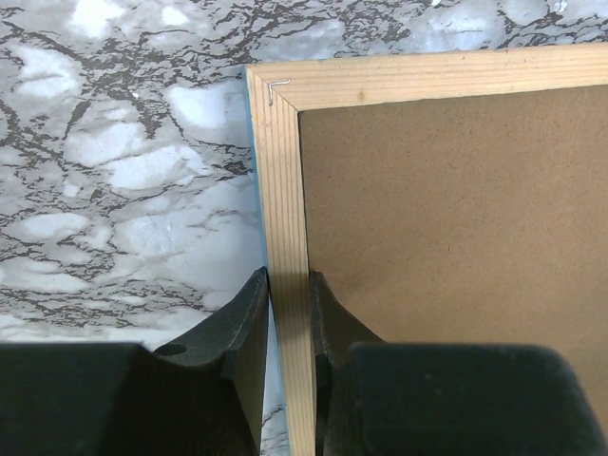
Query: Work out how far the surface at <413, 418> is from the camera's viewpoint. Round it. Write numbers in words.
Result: three centimetres
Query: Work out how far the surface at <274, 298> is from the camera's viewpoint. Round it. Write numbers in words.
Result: eleven centimetres
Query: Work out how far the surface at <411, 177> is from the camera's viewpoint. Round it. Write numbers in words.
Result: fourteen centimetres
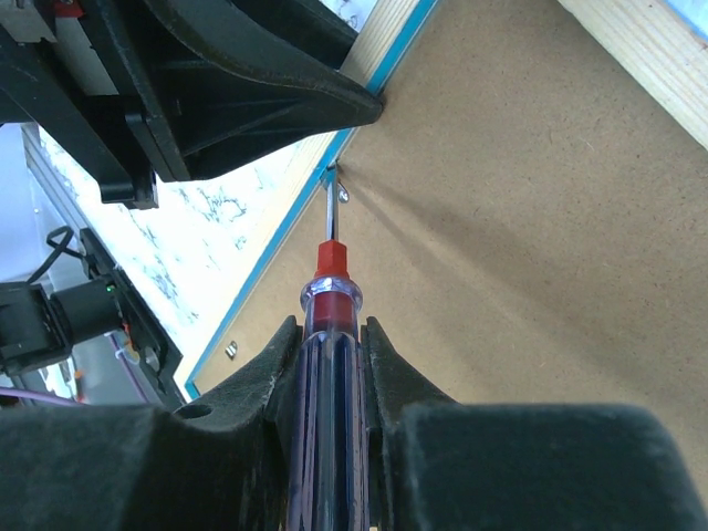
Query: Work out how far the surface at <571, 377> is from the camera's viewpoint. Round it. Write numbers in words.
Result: sixteen centimetres
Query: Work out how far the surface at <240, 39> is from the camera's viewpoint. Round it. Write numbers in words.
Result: eleven centimetres
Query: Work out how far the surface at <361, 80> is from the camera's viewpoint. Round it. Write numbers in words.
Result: seventeen centimetres
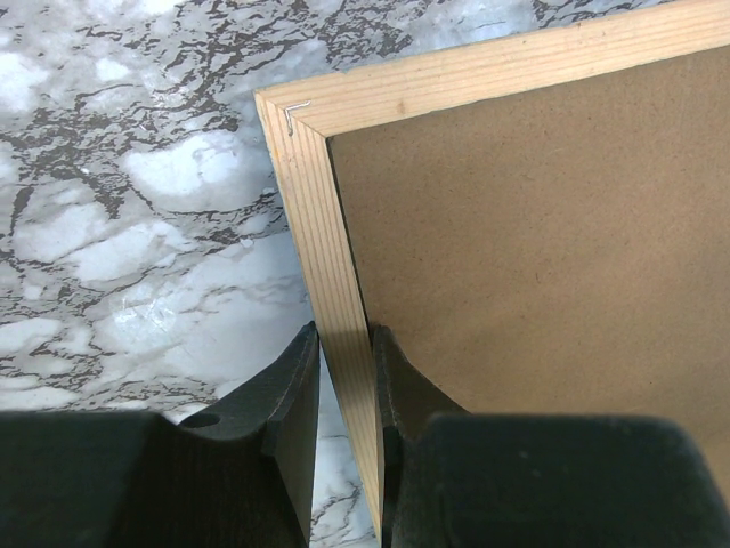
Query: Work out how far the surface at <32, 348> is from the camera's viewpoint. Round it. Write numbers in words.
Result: fourteen centimetres
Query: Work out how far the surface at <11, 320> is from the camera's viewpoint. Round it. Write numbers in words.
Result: thirteen centimetres
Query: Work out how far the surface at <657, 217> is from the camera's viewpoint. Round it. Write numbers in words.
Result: sixteen centimetres
